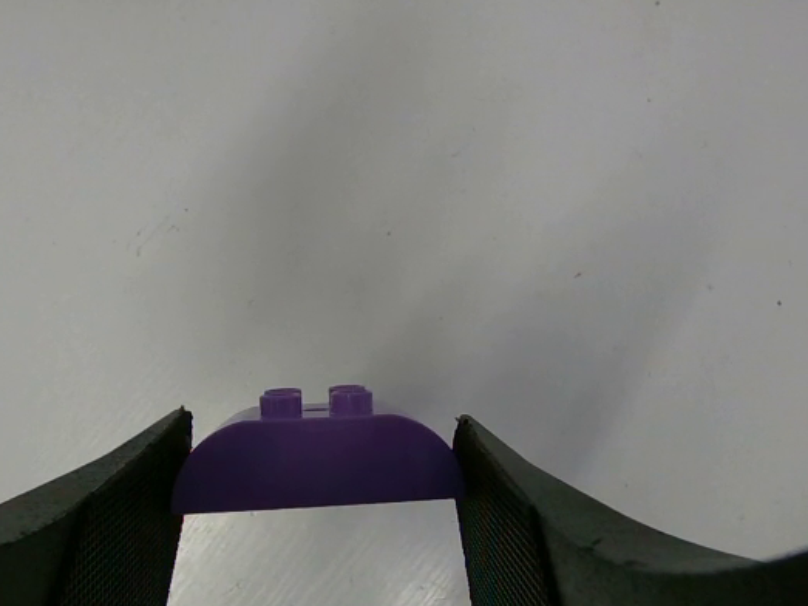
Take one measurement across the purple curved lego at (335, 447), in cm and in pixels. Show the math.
Physical size ≈ 5.3 cm
Opposite edges: (192, 451), (447, 444)
Size in the image = √((447 - 192)² + (451 - 444)²) = 255 px
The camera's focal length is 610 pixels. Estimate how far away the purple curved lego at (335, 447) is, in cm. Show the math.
Depth = focal length · physical size / size in the image = 610 · 5.3 / 255 = 12.7 cm
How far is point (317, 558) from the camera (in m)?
0.29
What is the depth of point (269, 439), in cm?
12.4
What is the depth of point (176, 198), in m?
0.32
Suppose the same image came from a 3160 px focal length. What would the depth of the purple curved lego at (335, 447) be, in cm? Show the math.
Depth = focal length · physical size / size in the image = 3160 · 5.3 / 255 = 65.7 cm
